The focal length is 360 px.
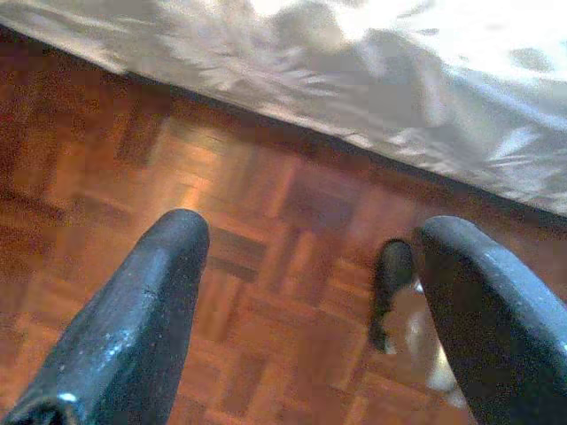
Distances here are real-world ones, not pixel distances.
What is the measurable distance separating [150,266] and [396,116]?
1.028 feet

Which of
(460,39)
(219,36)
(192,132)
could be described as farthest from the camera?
(192,132)

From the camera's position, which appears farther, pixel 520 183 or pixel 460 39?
pixel 520 183

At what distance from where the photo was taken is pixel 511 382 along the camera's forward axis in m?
0.062

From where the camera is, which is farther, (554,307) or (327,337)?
(327,337)

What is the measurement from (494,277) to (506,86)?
0.244 m

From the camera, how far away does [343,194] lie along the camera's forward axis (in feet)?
2.111

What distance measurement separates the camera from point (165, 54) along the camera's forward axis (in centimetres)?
37.2

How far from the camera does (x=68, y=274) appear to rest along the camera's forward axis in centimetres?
66.8

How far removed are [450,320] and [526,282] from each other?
0.075ft

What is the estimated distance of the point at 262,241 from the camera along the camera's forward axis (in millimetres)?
654

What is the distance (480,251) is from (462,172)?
385 mm

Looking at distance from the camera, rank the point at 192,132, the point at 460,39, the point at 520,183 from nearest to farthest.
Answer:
the point at 460,39 < the point at 520,183 < the point at 192,132

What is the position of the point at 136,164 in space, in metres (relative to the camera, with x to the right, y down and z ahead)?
(-0.268, -0.088, 0.650)

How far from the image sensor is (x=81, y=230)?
66.2cm

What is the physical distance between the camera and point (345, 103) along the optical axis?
1.126ft

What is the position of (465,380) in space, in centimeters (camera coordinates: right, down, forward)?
(4.0, 3.7, 7.7)

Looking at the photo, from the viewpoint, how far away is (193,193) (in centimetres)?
65.0

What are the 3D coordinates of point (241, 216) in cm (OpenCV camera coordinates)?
(-7.7, 0.8, 65.1)

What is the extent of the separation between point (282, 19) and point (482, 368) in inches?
10.05

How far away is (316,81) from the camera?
0.323 metres

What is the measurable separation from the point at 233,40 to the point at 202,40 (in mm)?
37

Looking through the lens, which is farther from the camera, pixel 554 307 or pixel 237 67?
pixel 237 67
